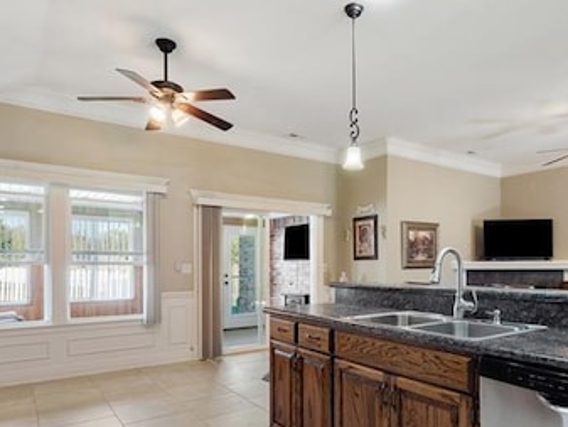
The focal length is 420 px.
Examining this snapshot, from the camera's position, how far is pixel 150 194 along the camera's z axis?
5156 mm

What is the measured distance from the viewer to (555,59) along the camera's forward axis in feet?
11.9

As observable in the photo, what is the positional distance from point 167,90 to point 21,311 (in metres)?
2.99

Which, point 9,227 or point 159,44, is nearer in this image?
point 159,44

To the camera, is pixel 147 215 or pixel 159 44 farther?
pixel 147 215

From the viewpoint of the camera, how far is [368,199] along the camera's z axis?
20.4ft

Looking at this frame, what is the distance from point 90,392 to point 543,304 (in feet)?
13.0

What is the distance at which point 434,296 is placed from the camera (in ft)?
8.49

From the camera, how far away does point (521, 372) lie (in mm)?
1359

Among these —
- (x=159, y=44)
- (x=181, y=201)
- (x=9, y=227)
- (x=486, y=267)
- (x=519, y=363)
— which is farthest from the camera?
(x=486, y=267)

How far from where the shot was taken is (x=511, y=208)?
24.4 feet

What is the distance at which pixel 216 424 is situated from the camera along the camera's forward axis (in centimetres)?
317

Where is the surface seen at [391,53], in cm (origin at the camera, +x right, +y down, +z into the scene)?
(92, -129, 363)

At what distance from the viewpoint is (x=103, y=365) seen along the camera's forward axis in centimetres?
473

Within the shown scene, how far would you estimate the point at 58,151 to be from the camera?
4.81m

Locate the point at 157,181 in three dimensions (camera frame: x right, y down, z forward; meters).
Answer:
(-1.44, -0.33, 5.19)

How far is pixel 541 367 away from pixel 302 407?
156 cm

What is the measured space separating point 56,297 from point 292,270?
4.15 meters

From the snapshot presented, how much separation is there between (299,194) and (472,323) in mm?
4275

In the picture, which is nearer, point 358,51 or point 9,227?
point 358,51

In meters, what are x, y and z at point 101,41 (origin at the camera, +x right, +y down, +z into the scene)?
(-1.38, -1.29, 3.62)

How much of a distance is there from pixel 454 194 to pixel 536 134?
61.7 inches

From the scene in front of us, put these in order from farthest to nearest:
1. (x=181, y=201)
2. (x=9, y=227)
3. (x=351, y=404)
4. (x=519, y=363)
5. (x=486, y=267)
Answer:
1. (x=486, y=267)
2. (x=181, y=201)
3. (x=9, y=227)
4. (x=351, y=404)
5. (x=519, y=363)
